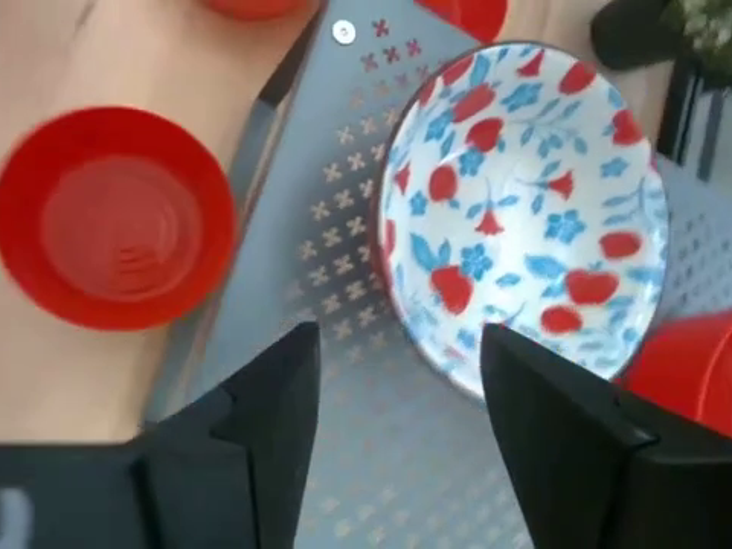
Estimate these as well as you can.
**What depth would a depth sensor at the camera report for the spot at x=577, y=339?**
around 187 millimetres

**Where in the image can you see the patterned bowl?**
x=520, y=206

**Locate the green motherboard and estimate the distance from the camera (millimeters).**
not in view

